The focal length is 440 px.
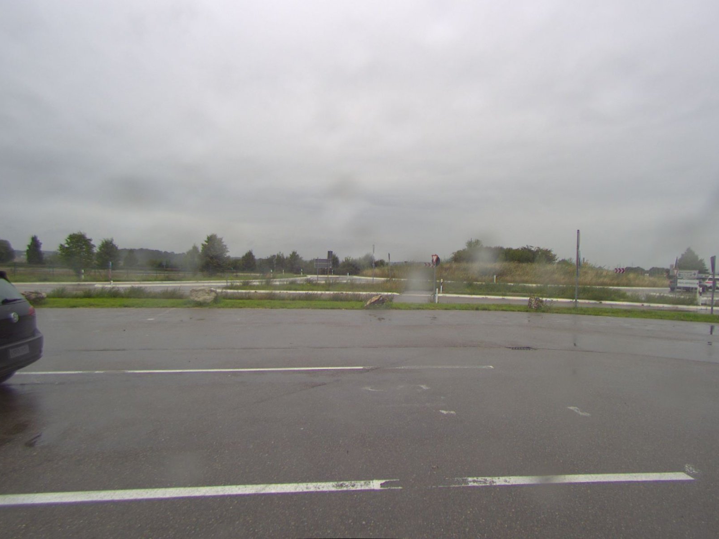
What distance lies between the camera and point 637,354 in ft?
26.4

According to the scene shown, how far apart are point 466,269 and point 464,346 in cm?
4625

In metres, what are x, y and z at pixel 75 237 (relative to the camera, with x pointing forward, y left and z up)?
(44.67, 29.01, 3.12)

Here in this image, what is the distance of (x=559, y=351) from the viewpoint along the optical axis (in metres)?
8.09

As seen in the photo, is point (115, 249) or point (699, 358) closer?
point (699, 358)

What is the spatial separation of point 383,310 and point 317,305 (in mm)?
2405

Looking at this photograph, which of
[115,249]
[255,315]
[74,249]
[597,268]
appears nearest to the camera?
[255,315]

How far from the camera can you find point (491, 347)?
27.7ft

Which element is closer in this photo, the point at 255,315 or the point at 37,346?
the point at 37,346

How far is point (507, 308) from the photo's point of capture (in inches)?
591

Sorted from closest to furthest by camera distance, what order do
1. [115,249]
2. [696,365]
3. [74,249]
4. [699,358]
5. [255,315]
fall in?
[696,365] → [699,358] → [255,315] → [74,249] → [115,249]

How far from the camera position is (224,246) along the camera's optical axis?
59015mm

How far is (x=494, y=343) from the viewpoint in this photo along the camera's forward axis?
8891mm

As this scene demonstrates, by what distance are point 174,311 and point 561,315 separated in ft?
37.4

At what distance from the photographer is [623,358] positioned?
7.61 meters

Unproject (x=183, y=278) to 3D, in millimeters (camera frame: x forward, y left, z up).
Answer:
(47511, 19031, -917)

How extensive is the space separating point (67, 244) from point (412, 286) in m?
35.0

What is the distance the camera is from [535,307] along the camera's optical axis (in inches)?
613

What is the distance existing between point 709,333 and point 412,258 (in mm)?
55932

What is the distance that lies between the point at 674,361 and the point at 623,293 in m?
27.4

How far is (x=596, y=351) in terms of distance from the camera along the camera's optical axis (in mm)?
8217

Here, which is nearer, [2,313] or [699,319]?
[2,313]

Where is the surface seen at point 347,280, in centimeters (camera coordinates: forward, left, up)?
(4233, 120, -99)
